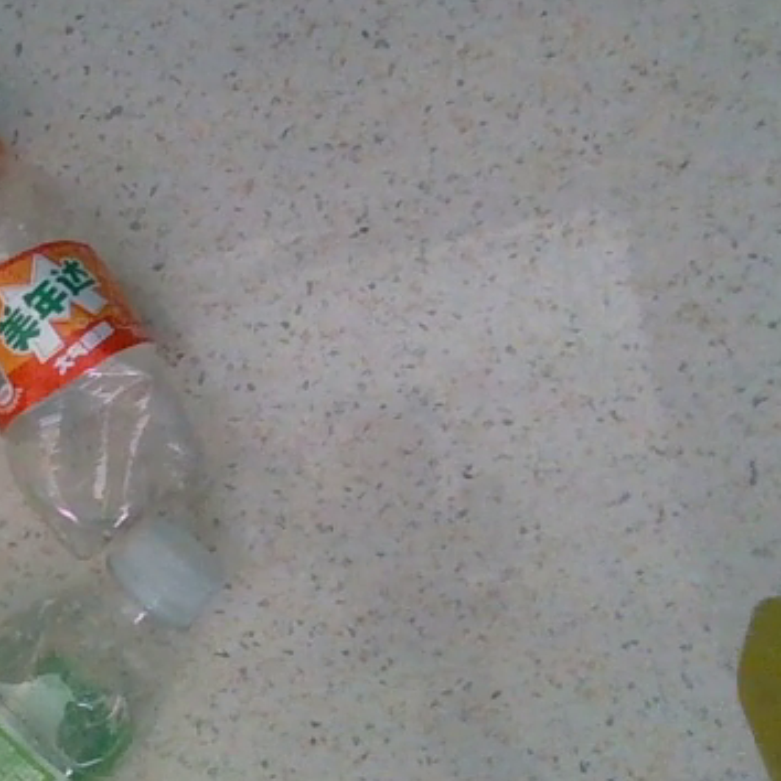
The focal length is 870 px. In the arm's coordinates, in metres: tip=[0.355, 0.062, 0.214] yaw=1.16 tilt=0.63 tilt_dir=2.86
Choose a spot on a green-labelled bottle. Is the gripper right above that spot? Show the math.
Green-labelled bottle: pixel (20, 722)
Where the gripper would land: (365, 523)
Offset right in the image ≈ -0.096 m
Offset up in the image ≈ -0.050 m
Image right, in the arm's axes = (cos(yaw), sin(yaw)) = (cos(1.16), sin(1.16)) = (0.399, 0.917)
Image up, in the arm's axes = (-sin(yaw), cos(yaw)) = (-0.917, 0.399)
Move = offset right * image right + offset up * image up = -0.096 * (0.399, 0.917) + (-0.050) * (-0.917, 0.399) = (0.008, -0.108) m
Goal = tip + move = (0.355, 0.062) + (0.008, -0.108) = (0.363, -0.046) m
Distance to move = sqrt(0.008^2 + (-0.108)^2) = 0.108 m
Lined up (within 0.02 m)? 0.108 >= 0.02, so no
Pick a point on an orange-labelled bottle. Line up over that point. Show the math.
Orange-labelled bottle: pixel (54, 369)
Where the gripper would land: (365, 523)
Offset right in the image ≈ -0.088 m
Offset up in the image ≈ 0.048 m
Image right, in the arm's axes = (cos(yaw), sin(yaw)) = (cos(1.16), sin(1.16)) = (0.399, 0.917)
Image up, in the arm's axes = (-sin(yaw), cos(yaw)) = (-0.917, 0.399)
Move = offset right * image right + offset up * image up = -0.088 * (0.399, 0.917) + 0.048 * (-0.917, 0.399) = (-0.079, -0.062) m
Goal = tip + move = (0.355, 0.062) + (-0.079, -0.062) = (0.276, 0.000) m
Distance to move = sqrt((-0.079)^2 + (-0.062)^2) = 0.100 m
Lined up before moving (within 0.02 m)? 0.100 >= 0.02, so no
